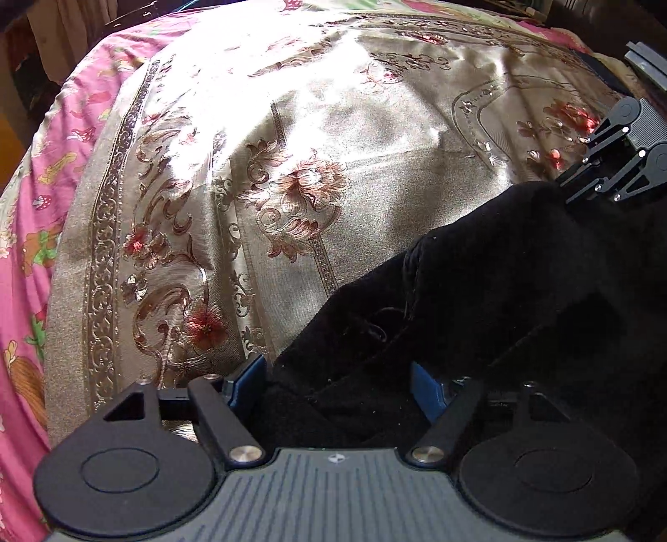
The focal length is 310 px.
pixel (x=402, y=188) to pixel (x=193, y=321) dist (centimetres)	14.8
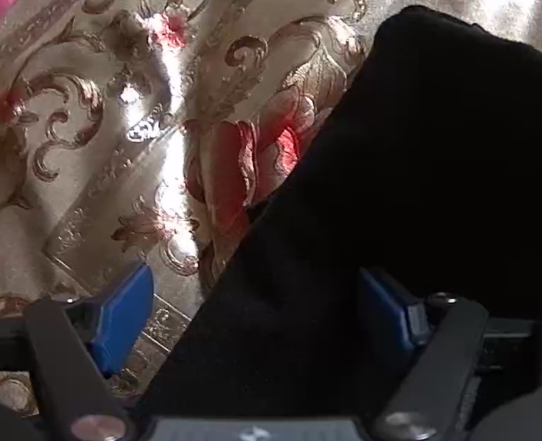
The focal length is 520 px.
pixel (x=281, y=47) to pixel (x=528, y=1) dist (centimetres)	12.9
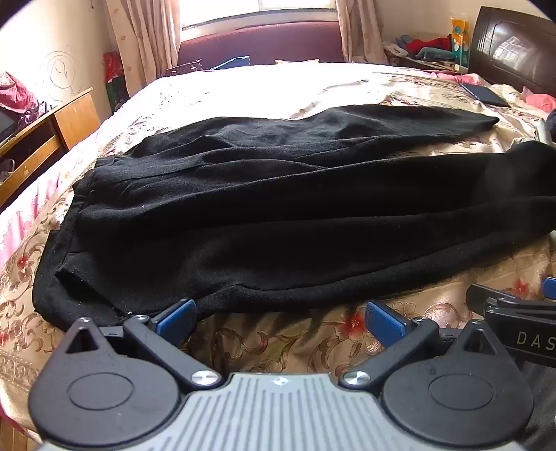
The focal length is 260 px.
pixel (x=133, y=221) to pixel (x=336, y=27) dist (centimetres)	217.4
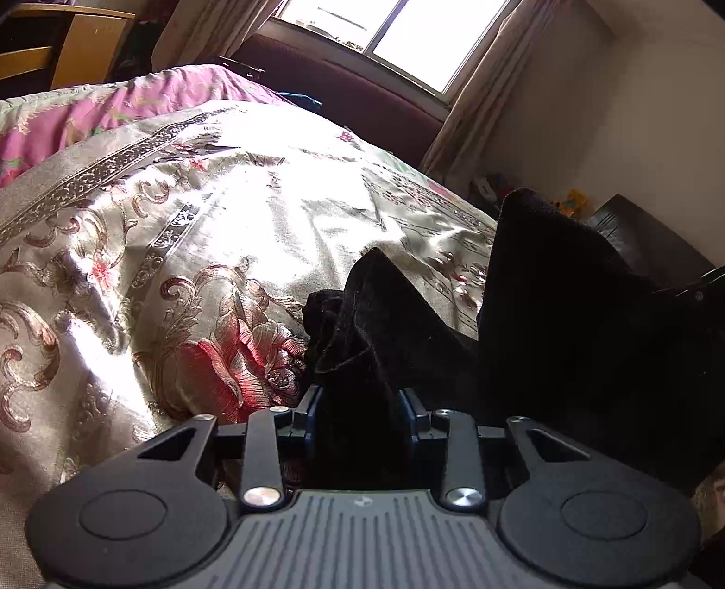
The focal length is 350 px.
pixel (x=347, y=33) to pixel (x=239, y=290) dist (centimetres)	231.1
